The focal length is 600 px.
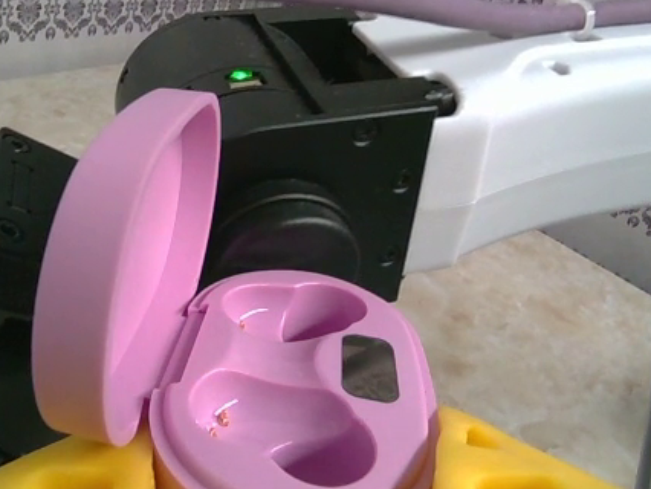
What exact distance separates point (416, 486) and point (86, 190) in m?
0.05

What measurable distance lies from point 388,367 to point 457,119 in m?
0.07

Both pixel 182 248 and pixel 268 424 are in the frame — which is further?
pixel 182 248

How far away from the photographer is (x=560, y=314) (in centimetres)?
62.8

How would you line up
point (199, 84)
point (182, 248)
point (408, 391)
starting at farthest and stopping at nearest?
point (199, 84)
point (182, 248)
point (408, 391)

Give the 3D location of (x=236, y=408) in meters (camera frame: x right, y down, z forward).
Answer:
(-0.012, 0.023, 0.083)

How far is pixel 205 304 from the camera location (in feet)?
0.33

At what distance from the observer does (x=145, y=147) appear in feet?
0.23

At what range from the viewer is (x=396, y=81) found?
5.39 inches

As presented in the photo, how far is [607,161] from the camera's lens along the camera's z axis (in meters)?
0.17

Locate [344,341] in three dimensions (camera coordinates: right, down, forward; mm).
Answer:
(3, 15, 96)

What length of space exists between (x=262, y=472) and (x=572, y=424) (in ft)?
1.60

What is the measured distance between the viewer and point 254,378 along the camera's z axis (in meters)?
0.08

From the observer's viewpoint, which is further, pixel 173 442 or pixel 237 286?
pixel 237 286

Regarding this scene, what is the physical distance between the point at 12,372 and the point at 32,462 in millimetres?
106

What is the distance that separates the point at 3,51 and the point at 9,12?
43 mm

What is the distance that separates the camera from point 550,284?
0.67 m

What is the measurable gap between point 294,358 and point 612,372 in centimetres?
56.4

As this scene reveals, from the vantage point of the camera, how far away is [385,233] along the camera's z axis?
0.14 metres

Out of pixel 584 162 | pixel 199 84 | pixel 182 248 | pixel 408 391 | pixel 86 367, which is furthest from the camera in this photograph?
pixel 584 162

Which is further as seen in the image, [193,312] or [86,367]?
[193,312]

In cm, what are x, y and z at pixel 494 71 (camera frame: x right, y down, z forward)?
(4.0, -4.1, 14.4)

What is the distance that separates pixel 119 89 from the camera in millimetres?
161
